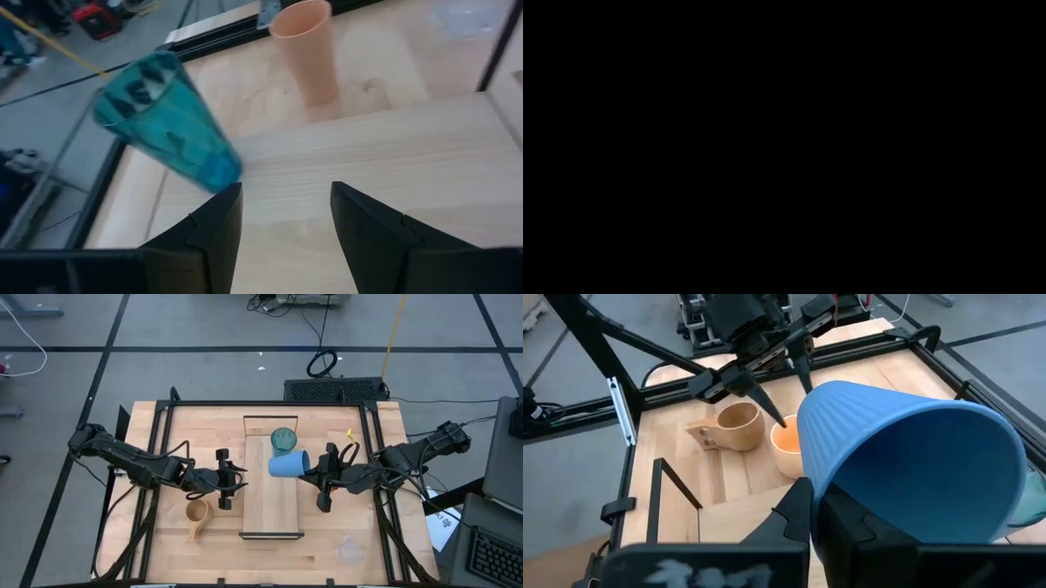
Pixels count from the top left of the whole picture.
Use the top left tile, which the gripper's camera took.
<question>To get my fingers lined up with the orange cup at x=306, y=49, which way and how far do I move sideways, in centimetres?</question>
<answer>Right: 4.2 cm</answer>
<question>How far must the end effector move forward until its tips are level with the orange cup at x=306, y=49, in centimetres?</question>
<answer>25.3 cm</answer>
